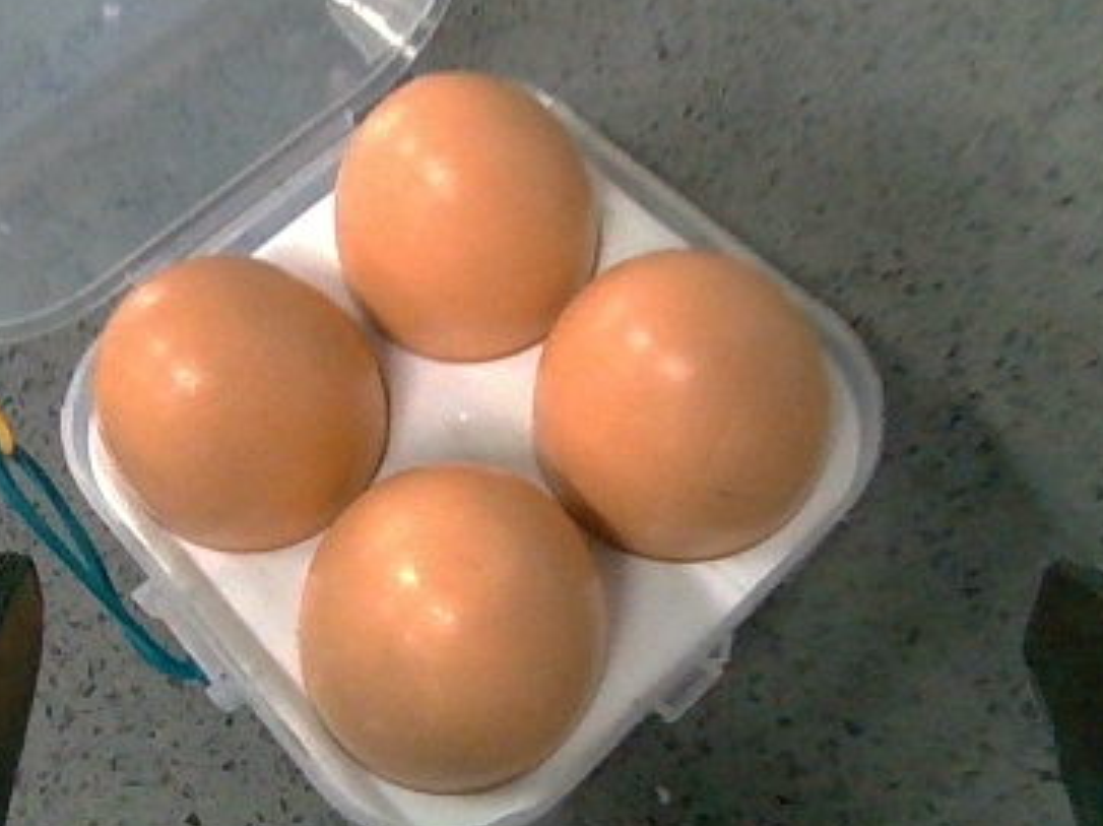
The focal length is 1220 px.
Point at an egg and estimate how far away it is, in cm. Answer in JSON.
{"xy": [452, 611], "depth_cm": 14.7}
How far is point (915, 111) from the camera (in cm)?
24.9
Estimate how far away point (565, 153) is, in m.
0.191
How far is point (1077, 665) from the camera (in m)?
0.095
